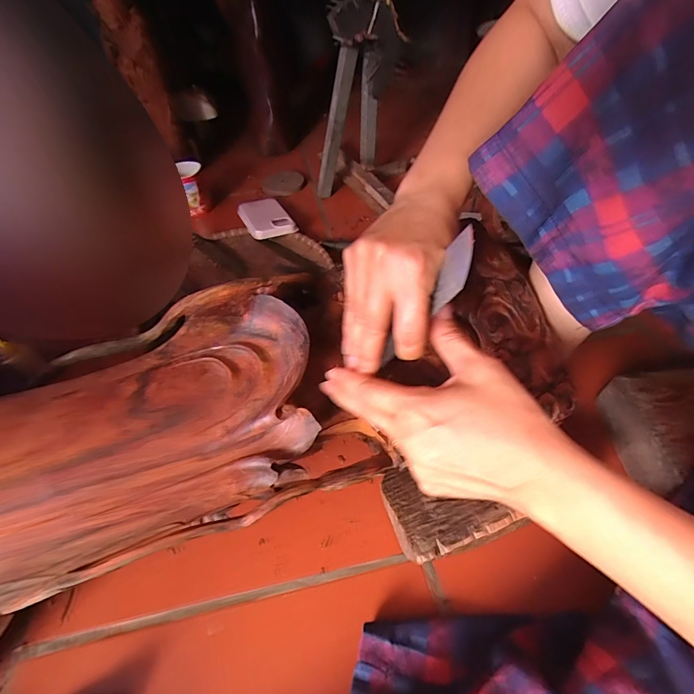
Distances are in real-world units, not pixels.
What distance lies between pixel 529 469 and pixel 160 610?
0.39 meters

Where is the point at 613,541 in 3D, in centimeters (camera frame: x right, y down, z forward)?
(13.5, 9.9, 18.9)

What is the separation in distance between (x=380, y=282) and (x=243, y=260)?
0.52 m

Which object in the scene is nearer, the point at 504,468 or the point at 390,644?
the point at 504,468

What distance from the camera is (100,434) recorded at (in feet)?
0.89

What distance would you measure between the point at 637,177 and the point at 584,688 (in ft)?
0.99

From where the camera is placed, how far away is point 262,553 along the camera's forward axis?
0.40 m

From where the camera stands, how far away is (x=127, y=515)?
0.890 ft

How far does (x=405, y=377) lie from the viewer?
31.0 cm

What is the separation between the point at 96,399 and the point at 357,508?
0.28 m

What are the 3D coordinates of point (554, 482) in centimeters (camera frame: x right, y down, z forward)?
(11.0, 7.2, 19.8)

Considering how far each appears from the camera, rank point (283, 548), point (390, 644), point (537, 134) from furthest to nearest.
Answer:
point (283, 548) > point (390, 644) > point (537, 134)

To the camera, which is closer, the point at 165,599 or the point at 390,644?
the point at 390,644

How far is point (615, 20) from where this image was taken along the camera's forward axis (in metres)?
0.19

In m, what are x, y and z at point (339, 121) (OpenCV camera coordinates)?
(-0.015, -0.436, 0.720)

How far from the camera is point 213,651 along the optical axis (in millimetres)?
351

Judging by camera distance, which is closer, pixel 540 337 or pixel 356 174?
pixel 540 337

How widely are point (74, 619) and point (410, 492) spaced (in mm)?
358

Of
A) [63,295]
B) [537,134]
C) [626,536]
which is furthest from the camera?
[63,295]

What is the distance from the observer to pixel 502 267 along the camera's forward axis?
0.35 m

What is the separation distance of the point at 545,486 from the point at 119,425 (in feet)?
0.94

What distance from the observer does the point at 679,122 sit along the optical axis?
0.641 feet

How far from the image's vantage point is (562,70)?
0.20m
